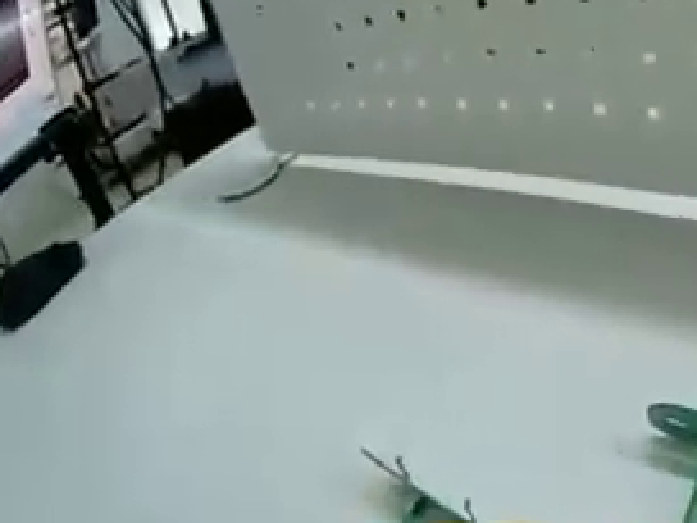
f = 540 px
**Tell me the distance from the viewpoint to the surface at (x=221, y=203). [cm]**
41.9 cm, roughly.

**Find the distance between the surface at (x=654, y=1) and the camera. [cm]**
Its depth is about 16.4 cm.

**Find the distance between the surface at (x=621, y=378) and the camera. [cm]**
15.4 cm or so.

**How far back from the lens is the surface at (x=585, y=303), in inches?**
7.4 in.

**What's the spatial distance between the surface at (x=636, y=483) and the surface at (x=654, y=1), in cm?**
Somewhere around 17.2 cm.

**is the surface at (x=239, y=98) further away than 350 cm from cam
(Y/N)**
N

